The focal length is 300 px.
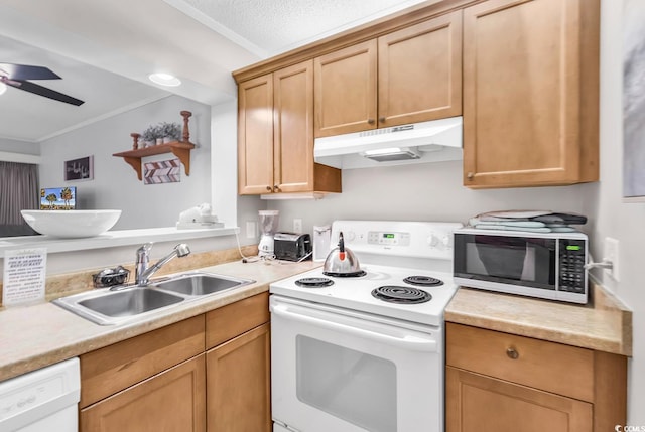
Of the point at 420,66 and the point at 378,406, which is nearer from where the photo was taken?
the point at 378,406

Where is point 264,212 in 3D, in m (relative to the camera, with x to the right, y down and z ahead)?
(-0.44, -0.02, 2.28)

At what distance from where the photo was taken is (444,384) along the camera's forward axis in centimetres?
111

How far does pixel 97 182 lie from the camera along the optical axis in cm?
418

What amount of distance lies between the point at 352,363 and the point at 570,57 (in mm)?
1525

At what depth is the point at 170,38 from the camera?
173 cm

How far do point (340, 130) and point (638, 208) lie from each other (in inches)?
50.5

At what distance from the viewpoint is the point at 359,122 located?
167 cm

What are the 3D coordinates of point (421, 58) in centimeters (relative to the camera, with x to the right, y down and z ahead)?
(49, -78, 149)

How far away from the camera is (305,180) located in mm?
1881

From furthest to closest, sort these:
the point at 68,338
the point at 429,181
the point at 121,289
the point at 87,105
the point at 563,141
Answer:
1. the point at 87,105
2. the point at 429,181
3. the point at 121,289
4. the point at 563,141
5. the point at 68,338

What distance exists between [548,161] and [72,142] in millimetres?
6028

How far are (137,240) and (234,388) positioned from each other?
3.04ft

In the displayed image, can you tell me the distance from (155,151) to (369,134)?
7.92 ft

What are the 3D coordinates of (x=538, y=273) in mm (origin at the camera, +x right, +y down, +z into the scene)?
(873, 232, 1209)

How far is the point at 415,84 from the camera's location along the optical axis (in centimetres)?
151

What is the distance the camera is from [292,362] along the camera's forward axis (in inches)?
56.7

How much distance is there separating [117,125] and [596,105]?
15.0 feet

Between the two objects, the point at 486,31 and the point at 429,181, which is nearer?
the point at 486,31

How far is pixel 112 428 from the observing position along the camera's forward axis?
953 millimetres

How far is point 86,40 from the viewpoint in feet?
4.55

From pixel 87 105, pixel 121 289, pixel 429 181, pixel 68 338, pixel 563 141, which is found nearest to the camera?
pixel 68 338

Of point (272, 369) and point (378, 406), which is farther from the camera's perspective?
point (272, 369)
